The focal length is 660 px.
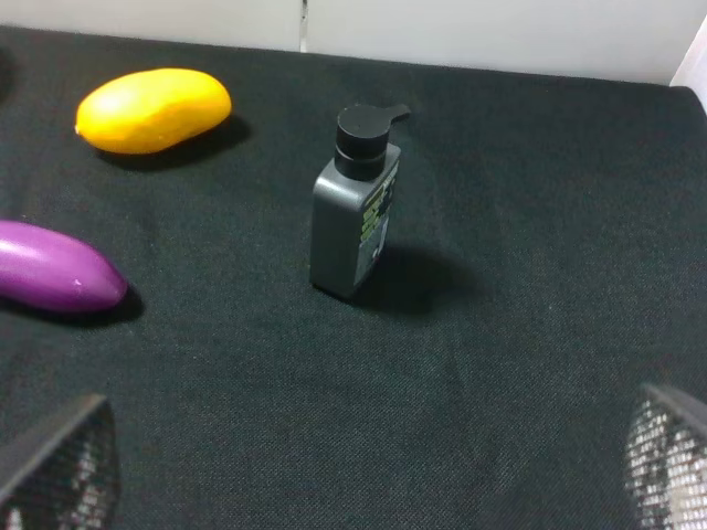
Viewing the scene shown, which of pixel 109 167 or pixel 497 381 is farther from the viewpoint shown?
pixel 109 167

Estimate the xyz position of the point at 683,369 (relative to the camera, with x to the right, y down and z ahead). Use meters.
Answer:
(0.227, 0.068, 0.459)

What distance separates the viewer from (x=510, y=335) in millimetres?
465

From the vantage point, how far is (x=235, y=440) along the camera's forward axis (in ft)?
1.300

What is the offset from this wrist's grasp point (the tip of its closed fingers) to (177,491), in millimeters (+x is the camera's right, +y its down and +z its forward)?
(-101, 93, 254)

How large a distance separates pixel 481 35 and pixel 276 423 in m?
0.471

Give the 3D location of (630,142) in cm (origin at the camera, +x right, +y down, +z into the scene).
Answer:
(25.6, -11.6, 61.7)

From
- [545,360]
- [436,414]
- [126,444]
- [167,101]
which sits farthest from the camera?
[167,101]

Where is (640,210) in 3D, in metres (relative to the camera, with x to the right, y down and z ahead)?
(0.241, -0.049, 0.559)

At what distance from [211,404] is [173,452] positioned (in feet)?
0.117

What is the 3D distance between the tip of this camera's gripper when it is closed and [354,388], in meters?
0.310

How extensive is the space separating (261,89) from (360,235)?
258mm

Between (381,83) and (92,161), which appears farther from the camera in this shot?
(381,83)

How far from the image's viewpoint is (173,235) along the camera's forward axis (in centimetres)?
49.5

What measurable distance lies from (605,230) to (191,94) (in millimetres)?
350

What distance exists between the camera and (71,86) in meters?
0.597

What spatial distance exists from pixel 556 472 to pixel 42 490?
361mm

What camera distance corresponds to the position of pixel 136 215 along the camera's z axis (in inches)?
19.84

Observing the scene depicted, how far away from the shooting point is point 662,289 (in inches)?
19.84

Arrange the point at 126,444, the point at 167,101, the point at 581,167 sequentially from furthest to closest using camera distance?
the point at 581,167, the point at 167,101, the point at 126,444

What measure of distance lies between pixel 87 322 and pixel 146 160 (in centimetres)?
16.2

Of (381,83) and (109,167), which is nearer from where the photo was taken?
(109,167)

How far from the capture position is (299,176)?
55.0 centimetres

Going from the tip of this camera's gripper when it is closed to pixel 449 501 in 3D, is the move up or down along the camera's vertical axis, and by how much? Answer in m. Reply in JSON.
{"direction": "down", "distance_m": 0.103}

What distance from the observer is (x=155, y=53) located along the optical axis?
25.21 inches

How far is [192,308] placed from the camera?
45.4 cm

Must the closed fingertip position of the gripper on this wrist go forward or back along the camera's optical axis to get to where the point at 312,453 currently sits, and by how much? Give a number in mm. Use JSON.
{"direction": "forward", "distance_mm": 276}
